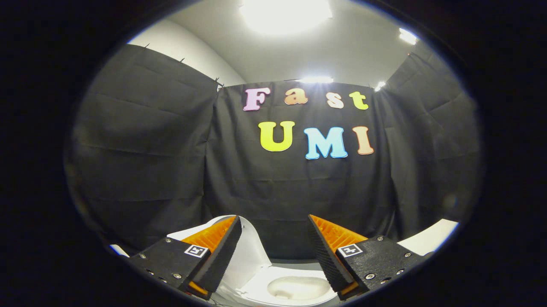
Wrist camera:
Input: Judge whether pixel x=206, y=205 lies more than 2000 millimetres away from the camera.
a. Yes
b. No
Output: b
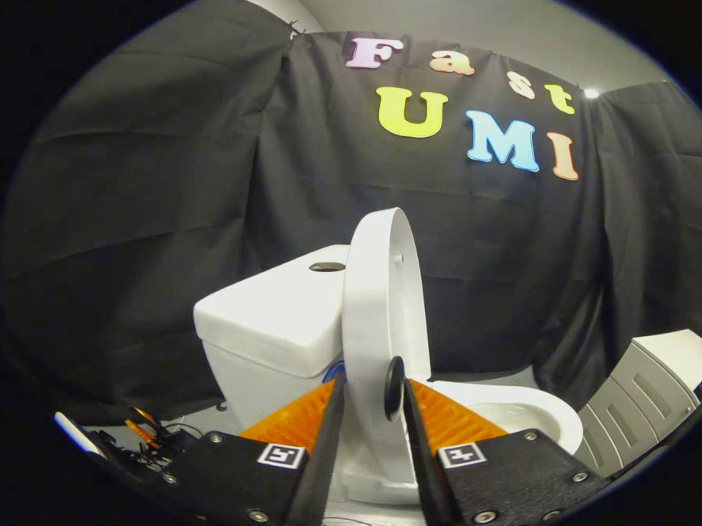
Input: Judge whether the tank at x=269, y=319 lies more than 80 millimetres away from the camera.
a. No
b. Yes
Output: b
